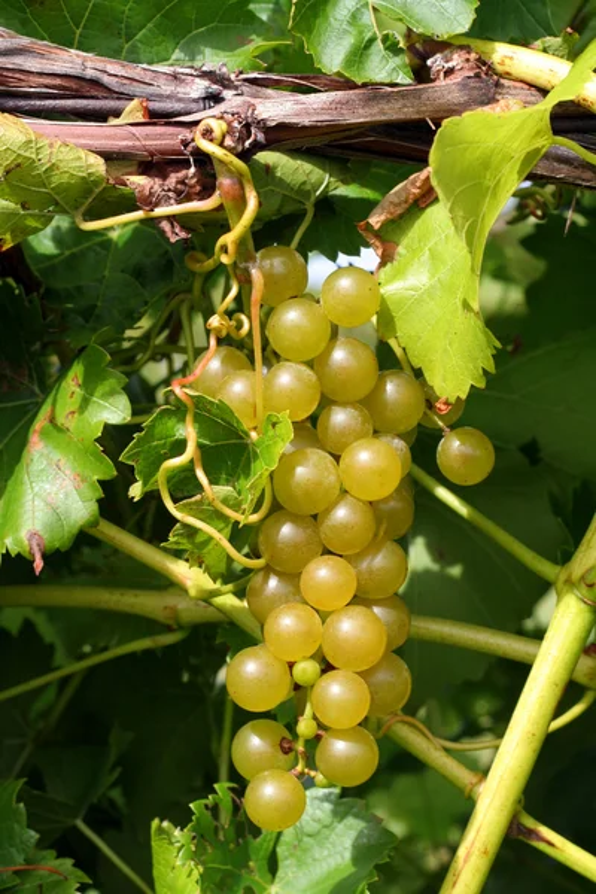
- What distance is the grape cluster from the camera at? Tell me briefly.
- Depth: 404 mm.
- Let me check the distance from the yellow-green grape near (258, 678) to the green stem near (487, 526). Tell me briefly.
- ~86 mm
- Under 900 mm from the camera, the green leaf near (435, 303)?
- Yes.
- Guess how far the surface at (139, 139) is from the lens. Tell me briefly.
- 402 mm from the camera.
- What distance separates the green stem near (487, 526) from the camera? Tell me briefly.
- Depth: 451 mm.
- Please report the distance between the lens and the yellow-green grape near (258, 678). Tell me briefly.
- 400 mm.
